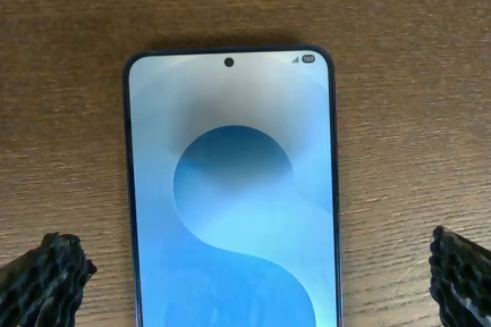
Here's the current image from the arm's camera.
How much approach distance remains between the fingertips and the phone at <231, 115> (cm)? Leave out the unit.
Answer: 4.8
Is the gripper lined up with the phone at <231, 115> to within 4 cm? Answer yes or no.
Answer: yes
